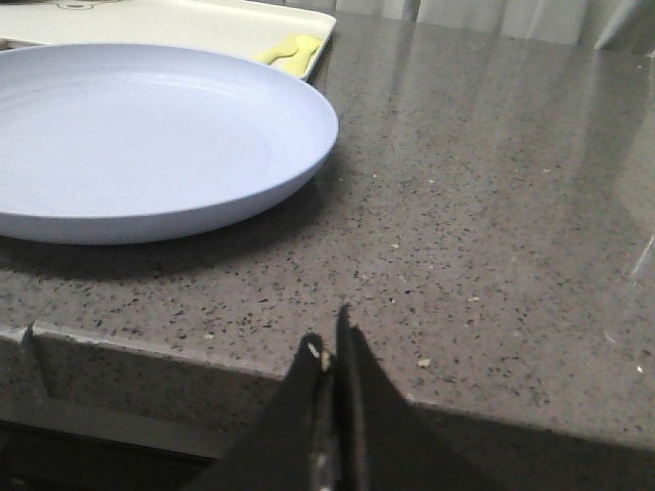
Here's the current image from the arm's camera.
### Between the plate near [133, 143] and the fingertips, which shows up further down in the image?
the fingertips

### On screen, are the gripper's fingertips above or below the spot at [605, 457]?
above

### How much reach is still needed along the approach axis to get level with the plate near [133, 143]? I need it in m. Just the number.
0.196

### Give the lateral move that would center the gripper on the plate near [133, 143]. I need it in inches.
left: 4.5

